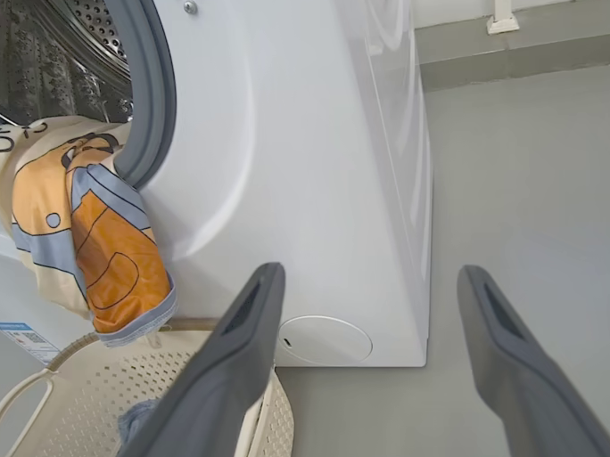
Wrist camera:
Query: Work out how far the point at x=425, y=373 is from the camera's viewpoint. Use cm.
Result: It's roughly 49.6 cm from the lens.
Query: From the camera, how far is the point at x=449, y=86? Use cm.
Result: 92.2 cm, roughly.
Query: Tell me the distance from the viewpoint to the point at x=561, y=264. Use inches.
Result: I'd say 21.0 in.
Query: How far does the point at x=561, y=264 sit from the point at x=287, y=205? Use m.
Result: About 0.395 m.
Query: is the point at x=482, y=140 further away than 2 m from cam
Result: nope
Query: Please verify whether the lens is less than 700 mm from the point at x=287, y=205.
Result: yep
